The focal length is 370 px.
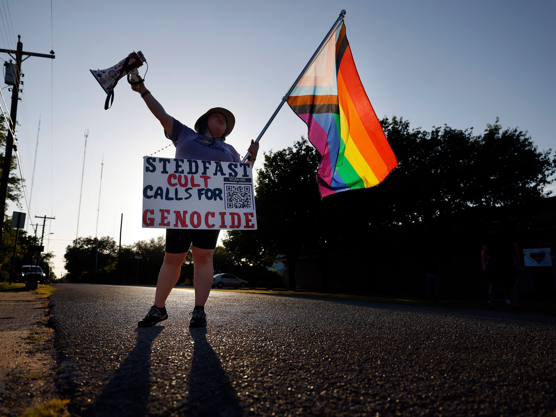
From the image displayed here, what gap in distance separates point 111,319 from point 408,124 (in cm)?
2325

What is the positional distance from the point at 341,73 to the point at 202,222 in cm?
335

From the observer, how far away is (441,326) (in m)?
3.18

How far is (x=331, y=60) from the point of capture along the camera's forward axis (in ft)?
17.2

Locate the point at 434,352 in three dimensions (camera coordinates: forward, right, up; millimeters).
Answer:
(2133, 899, -828)

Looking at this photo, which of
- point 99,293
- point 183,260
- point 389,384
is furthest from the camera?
point 99,293

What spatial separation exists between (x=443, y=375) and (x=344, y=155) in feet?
13.1

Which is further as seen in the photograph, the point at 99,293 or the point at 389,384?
the point at 99,293

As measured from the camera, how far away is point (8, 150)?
54.8ft

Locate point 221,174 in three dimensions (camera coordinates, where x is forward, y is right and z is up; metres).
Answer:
(3.48, -0.54, 0.33)

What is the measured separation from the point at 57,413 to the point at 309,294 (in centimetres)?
1195

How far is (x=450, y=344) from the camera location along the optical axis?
2.37 m

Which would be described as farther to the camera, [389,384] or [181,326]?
[181,326]

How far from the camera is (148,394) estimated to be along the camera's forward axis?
4.50ft

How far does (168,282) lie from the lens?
10.9 feet

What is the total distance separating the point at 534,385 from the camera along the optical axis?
5.09 ft

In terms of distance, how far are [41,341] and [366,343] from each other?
7.06ft

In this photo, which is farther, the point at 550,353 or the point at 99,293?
the point at 99,293

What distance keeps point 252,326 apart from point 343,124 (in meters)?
3.34

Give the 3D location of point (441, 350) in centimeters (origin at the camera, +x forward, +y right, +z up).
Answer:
(221, 97, -84)

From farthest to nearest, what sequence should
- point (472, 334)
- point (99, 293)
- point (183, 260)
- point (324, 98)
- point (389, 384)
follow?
point (99, 293)
point (324, 98)
point (183, 260)
point (472, 334)
point (389, 384)

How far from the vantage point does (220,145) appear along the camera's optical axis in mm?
3671

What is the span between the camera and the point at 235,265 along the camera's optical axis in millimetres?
53031
